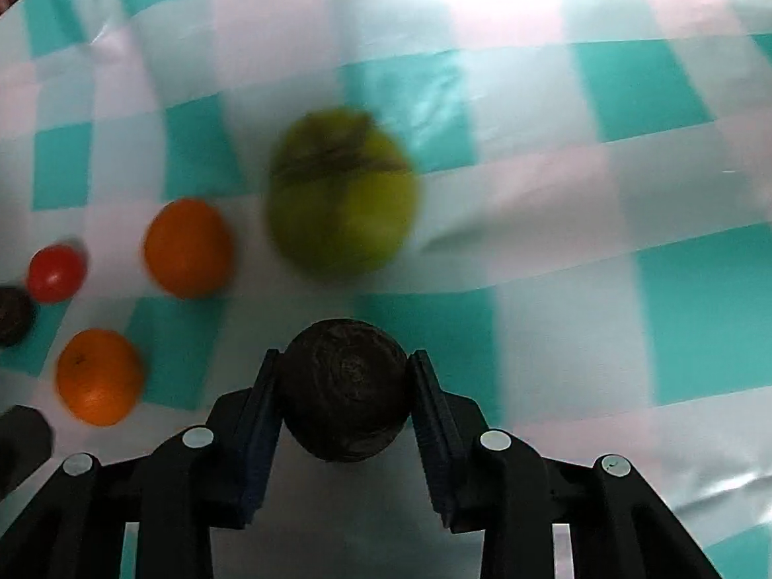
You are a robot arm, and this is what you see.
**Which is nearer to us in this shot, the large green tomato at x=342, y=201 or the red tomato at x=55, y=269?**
large green tomato

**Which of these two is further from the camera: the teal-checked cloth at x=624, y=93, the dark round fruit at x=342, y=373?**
teal-checked cloth

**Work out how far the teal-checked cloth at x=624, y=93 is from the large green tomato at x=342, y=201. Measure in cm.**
13.5

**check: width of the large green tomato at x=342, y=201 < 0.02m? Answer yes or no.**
No

